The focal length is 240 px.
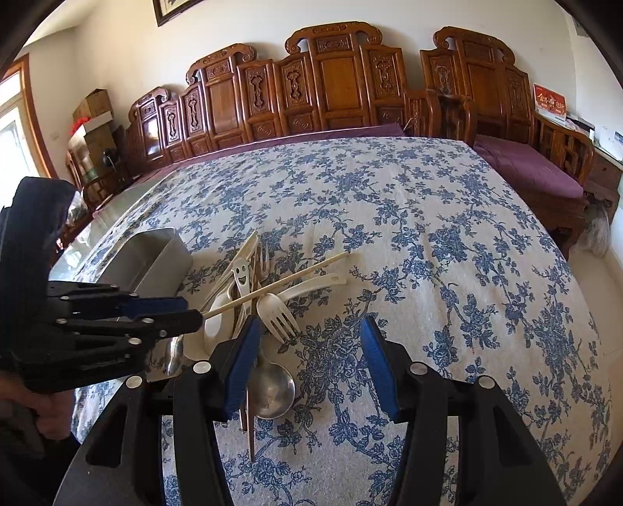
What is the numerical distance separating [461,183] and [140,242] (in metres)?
0.555

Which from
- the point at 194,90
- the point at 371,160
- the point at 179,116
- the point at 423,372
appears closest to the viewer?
the point at 423,372

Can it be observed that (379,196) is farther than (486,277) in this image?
Yes

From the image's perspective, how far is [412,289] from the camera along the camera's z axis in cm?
22.0

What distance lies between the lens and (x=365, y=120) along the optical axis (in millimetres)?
1077

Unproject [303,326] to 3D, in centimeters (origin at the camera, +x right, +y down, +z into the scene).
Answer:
(-0.6, 5.8, 21.3)

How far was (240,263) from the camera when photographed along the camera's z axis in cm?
24.9

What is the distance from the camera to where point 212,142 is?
132.3cm

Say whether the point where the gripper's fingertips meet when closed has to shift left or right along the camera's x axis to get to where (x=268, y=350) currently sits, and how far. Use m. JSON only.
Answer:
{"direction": "left", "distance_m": 0.039}

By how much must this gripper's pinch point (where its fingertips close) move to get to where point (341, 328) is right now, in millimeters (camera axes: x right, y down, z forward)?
(26, 21, 76)

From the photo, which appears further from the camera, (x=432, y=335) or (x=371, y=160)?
(x=371, y=160)

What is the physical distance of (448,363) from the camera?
6.24 inches

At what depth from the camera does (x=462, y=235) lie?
259 millimetres

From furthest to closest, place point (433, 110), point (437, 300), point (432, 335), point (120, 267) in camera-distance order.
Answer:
point (433, 110) → point (120, 267) → point (437, 300) → point (432, 335)

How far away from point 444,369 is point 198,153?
171.1cm

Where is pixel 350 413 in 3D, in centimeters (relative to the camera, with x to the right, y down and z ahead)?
(3.0, 11.1, 14.9)

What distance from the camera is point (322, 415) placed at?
15.2 centimetres

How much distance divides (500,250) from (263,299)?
282 millimetres

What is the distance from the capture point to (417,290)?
21.8 centimetres

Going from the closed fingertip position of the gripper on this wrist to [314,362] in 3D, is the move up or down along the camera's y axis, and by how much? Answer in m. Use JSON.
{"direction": "down", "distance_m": 0.045}

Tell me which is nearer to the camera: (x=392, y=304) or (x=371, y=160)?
(x=392, y=304)

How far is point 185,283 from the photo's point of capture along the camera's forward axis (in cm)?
28.5

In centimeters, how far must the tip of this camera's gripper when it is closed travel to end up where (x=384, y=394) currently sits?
6.1

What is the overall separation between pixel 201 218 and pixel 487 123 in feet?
4.660

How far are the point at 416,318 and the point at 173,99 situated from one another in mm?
1894

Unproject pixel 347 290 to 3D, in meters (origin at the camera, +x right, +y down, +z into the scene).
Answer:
(0.037, 0.027, 0.234)

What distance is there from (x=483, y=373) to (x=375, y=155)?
475 mm
